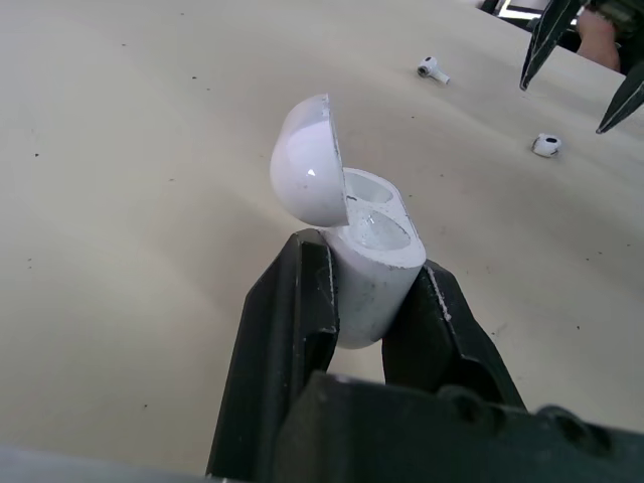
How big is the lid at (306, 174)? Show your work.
True size ≈ 2.4 cm
Edge pixels: (296, 105), (314, 226)
Size in pixels = √((314 − 296)² + (226 − 105)²) = 122 px
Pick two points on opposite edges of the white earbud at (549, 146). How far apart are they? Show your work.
True size ≈ 1.5 cm
Edge pixels: (535, 140), (557, 150)
Size in pixels = √((557 − 535)² + (150 − 140)²) = 24 px
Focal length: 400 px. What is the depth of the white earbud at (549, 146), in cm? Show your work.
Depth = focal length × true size / size in pixels = 400 × 1.5 / 24 = 25.0 cm
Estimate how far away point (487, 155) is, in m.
0.24
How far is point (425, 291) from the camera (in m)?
0.07
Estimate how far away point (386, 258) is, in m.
0.07
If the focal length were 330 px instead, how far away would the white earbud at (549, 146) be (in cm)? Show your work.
Depth = focal length × true size / size in pixels = 330 × 1.5 / 24 = 20.6 cm
